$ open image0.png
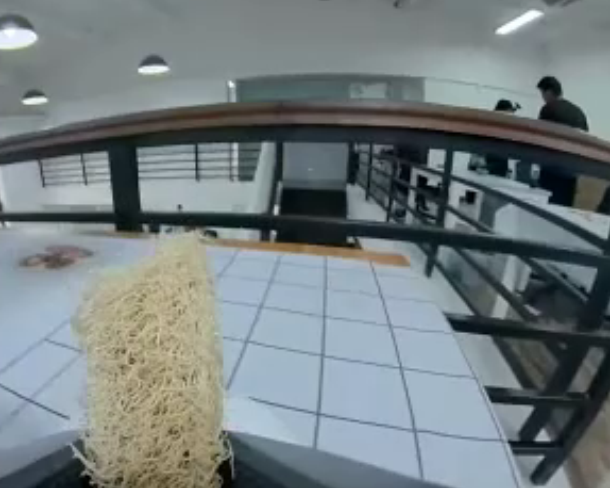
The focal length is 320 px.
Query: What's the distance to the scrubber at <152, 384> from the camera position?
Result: The camera is 0.08 m from the scrubber at <152, 384>.
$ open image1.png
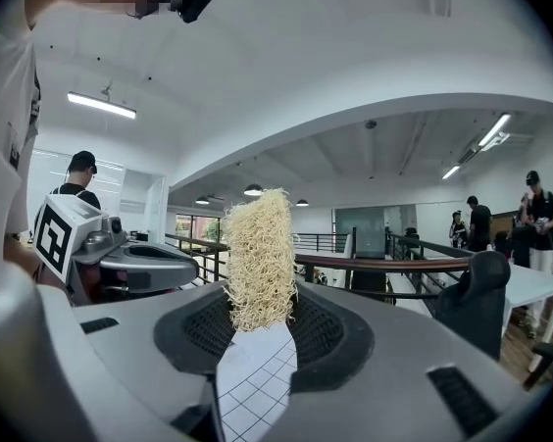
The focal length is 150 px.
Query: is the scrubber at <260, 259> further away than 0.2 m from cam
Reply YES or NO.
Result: NO.
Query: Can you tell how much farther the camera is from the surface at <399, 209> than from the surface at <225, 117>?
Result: It's 2.70 m farther away.
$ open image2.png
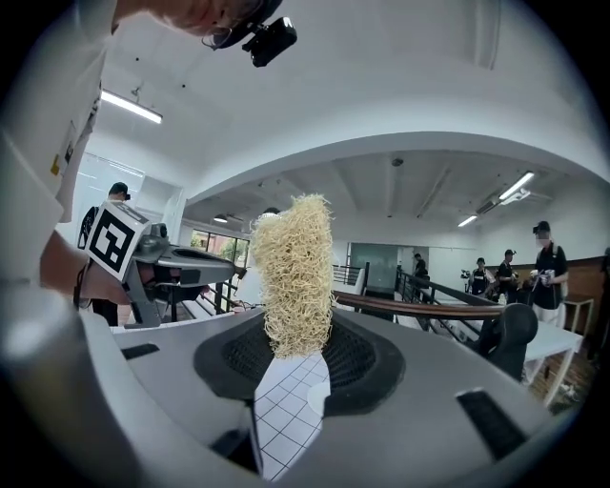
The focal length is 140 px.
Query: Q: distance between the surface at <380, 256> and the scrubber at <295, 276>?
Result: About 5.98 m.
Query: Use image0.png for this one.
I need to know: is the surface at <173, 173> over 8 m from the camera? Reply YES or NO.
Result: NO.
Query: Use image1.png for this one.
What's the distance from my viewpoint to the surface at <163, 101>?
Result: 1.80 m from the camera.
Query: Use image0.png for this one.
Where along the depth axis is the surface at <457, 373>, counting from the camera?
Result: That's 0.27 m.
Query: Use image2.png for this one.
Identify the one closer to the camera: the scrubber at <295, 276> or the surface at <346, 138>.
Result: The nearer one is the scrubber at <295, 276>.
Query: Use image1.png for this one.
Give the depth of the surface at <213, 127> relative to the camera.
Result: Close to 2.00 m.
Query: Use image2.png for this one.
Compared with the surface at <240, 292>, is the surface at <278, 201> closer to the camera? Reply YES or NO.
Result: NO.
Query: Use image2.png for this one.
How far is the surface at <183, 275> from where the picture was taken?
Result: Around 0.13 m.
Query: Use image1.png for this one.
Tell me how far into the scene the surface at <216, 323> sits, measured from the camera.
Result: The surface at <216, 323> sits about 0.07 m away.
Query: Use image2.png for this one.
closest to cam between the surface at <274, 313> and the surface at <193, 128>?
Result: The surface at <274, 313>, I think.
